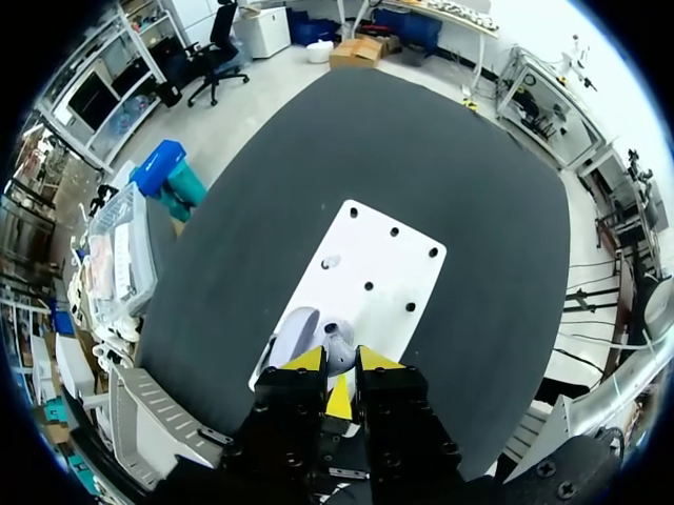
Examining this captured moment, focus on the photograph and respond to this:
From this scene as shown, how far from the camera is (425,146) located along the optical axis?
1.102 ft

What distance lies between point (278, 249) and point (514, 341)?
0.397 m

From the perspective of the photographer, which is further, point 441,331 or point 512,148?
point 512,148

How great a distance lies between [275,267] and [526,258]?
0.415 meters

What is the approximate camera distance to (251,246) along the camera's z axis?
0.989 feet

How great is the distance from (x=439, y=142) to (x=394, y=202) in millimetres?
173

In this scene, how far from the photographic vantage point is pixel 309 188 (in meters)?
0.319

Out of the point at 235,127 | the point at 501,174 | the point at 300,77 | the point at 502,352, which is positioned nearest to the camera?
the point at 502,352

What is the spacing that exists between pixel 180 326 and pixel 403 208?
0.395m

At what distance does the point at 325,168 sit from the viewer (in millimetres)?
326

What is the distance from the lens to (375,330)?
0.875ft

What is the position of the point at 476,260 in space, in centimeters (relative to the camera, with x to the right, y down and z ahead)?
(20.3, -0.6, 29.2)

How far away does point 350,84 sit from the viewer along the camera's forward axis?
378 millimetres

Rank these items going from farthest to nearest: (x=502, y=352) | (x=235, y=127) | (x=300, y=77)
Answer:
(x=300, y=77) → (x=235, y=127) → (x=502, y=352)

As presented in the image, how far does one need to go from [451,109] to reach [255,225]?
0.474 meters

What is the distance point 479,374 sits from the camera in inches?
10.10

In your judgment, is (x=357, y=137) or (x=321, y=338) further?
(x=357, y=137)

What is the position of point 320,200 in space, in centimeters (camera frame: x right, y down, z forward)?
(-3.1, -9.3, 31.4)

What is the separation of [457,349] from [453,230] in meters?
0.175

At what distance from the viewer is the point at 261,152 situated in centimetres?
33.8

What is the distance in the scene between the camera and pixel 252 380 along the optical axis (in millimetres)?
259

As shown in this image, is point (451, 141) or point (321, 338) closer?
point (321, 338)

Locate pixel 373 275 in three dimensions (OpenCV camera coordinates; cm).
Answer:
(4.0, 1.4, 28.1)
